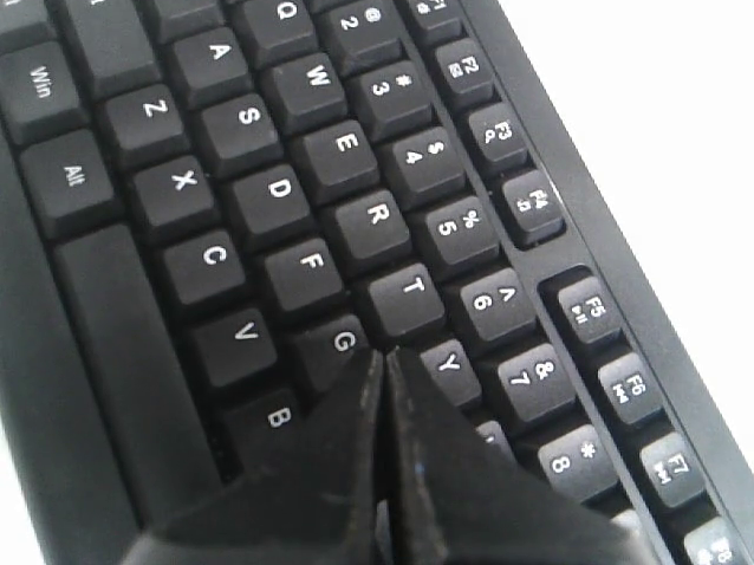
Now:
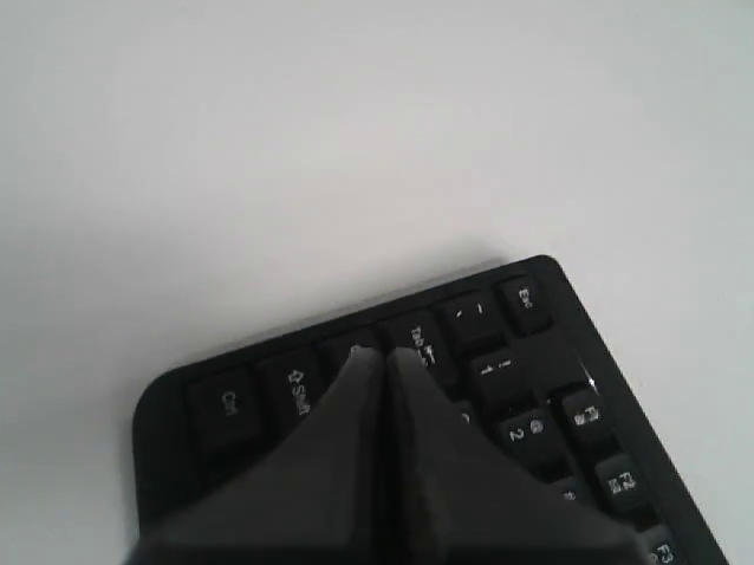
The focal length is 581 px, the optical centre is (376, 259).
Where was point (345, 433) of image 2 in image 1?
on the gripper
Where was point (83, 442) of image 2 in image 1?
out of view
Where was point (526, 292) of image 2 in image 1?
out of view
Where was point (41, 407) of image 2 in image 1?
out of view
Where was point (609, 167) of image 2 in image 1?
out of view
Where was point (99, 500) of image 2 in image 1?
out of view
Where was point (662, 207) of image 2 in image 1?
out of view
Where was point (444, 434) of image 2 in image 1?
on the gripper
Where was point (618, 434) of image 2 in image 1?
[466, 26]
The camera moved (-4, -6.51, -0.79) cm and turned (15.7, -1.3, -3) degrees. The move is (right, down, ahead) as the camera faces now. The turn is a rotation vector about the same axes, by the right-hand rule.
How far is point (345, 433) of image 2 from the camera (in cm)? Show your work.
Same point in image 1: it moves with the camera, so can't triangulate
Estimated depth: about 8.1 cm
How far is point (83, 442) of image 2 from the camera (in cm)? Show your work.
Same point in image 1: out of view, so can't triangulate
Estimated depth: about 16.5 cm
